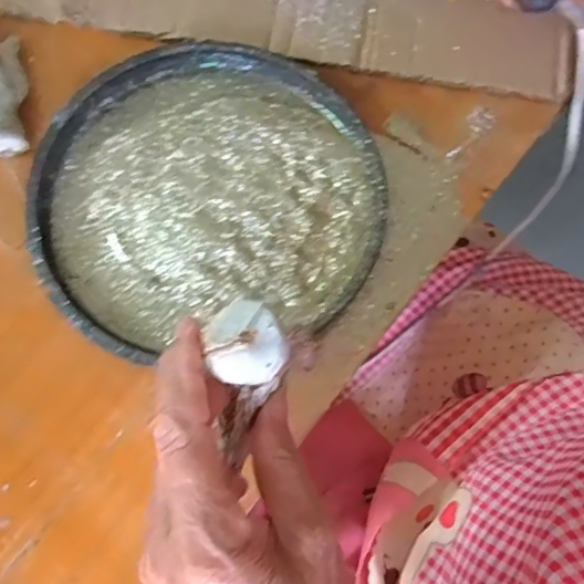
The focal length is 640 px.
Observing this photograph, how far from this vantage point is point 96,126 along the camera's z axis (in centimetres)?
45.1

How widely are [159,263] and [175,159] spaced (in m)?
0.074

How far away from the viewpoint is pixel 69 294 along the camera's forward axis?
41.8 centimetres

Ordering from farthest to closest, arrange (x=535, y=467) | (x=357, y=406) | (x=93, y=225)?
1. (x=357, y=406)
2. (x=93, y=225)
3. (x=535, y=467)

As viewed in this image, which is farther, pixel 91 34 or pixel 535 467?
pixel 91 34

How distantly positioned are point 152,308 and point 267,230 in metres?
0.092

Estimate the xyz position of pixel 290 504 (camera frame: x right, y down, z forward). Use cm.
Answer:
(-0.1, 7.8, 23.4)

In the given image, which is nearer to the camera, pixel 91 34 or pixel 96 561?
pixel 96 561

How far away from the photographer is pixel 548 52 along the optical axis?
47.3 centimetres

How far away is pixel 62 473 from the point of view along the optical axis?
0.394 m

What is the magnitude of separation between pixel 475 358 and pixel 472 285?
66 mm

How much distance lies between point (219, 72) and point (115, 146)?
0.304 ft

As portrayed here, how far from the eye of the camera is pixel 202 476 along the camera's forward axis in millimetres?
211

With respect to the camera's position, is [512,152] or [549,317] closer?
[512,152]

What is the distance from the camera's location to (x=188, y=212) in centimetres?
43.1

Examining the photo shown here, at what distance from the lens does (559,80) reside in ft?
1.515

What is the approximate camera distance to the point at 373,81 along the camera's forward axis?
1.536 ft

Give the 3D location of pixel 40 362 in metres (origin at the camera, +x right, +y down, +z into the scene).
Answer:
(-0.166, 0.046, 0.423)

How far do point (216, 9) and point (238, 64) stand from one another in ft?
0.187

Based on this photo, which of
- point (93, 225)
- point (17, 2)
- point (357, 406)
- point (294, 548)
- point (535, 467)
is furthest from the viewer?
point (357, 406)

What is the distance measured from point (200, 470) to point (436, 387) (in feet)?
1.184

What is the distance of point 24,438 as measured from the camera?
1.326 ft

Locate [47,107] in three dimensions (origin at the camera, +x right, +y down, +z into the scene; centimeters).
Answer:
(-17.5, -13.2, 45.9)
